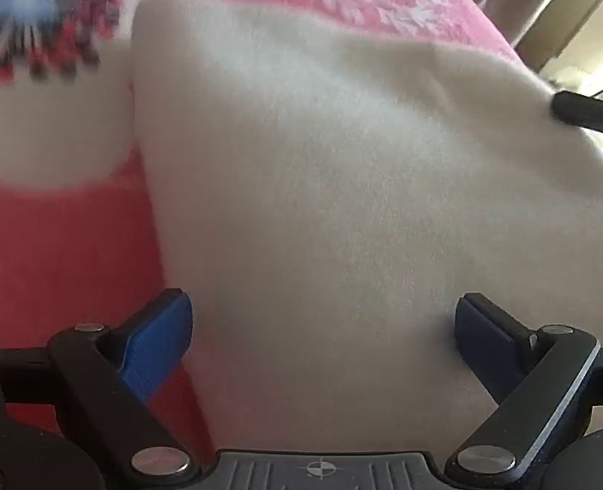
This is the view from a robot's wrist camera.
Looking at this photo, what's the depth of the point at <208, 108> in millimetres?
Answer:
194
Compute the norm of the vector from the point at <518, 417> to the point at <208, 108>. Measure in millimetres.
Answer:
156
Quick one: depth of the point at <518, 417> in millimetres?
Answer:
73
